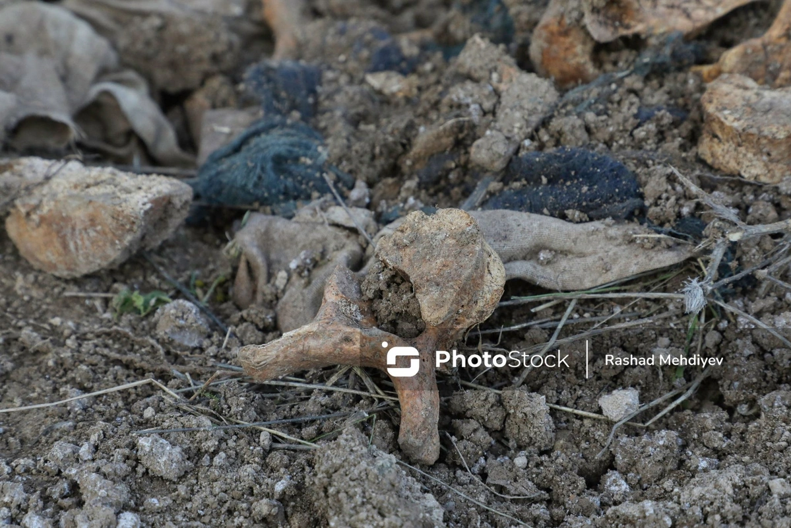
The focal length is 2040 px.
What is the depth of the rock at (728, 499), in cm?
50.9
